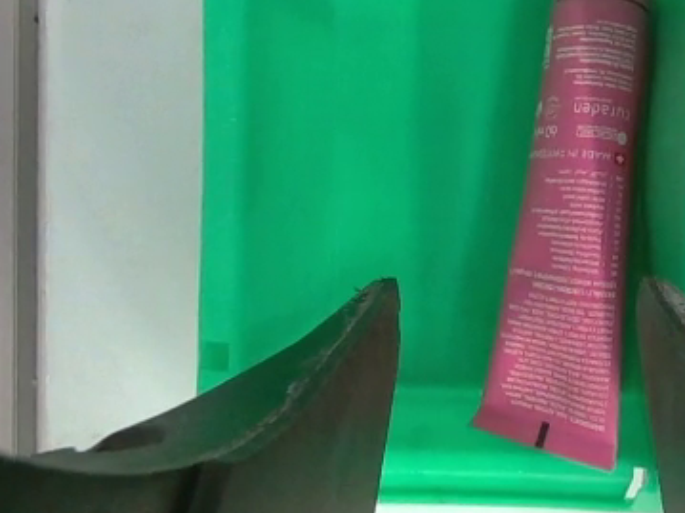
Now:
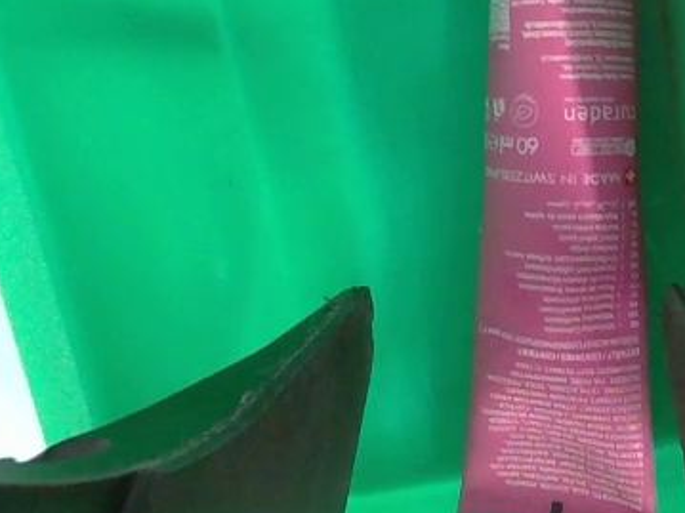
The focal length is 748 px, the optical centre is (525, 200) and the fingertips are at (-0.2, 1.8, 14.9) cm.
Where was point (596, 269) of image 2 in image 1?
[586, 222]
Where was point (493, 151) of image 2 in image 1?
[534, 138]
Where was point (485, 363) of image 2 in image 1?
[509, 294]
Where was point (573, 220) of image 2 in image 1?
[573, 183]
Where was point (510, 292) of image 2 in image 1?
[531, 239]
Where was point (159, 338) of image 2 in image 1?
[283, 203]
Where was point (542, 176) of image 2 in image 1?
[557, 152]
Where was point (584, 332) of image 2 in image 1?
[574, 271]
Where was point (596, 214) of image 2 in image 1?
[589, 180]
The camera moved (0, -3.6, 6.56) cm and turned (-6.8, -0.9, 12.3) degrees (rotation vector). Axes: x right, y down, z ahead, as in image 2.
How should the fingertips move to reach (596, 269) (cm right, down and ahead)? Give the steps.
Match in image 1: (586, 222)
Lens distortion: small
Without the rotation = (586, 222) rotated by (6.8, 0.9, -12.3) degrees = (592, 119)
Parallax in y = 119 − 269 = -150 px
Pixels from centre = 119 − 200 = -81 px
Depth = (focal length × move down − pixels from centre × move ahead) / parallax = (748 × (-3.6) − (-81) × 6.56) / (-150) = (-2692.8 − (-531.36)) / (-150) = -2161.44 / (-150) = 14.4 cm
Right of the camera = (x − centre x) × depth / focal length = (596 − 525) × 14.4 / 748 = 1.4 cm
Down from the camera = (y − centre y) × depth / focal length = (269 − 200) × 14.4 / 748 = 1.3 cm
From the fingertips = (right, down, depth) − fingertips = (1.4, 1.3, 14.4) − (-0.2, 1.8, 14.9) = (1.6, -0.5, -0.5) cm
Would the fingertips close on that exact spot? yes
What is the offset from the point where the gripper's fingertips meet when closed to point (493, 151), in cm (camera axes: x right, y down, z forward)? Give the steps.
Match in image 1: (534, 138)
Lens distortion: small
Without the rotation = (534, 138) rotated by (6.8, 0.9, -12.3) degrees = (523, 46)
Parallax in y = 46 − 151 = -105 px
Pixels from centre = 46 − 200 = -154 px
Depth = (focal length × move down − pixels from centre × move ahead) / parallax = (748 × (-3.6) − (-154) × 6.56) / (-105) = (-2692.8 − (-1010.24)) / (-105) = -1682.56 / (-105) = 16.0 cm
Right of the camera = (x − centre x) × depth / focal length = (493 − 525) × 16.0 / 748 = -0.7 cm
Down from the camera = (y − centre y) × depth / focal length = (151 − 200) × 16.0 / 748 = -1.0 cm
From the fingertips = (right, down, depth) − fingertips = (-0.7, -1.0, 16.0) − (-0.2, 1.8, 14.9) = (-0.5, -2.8, 1.1) cm
Would the fingertips close on that exact spot? no
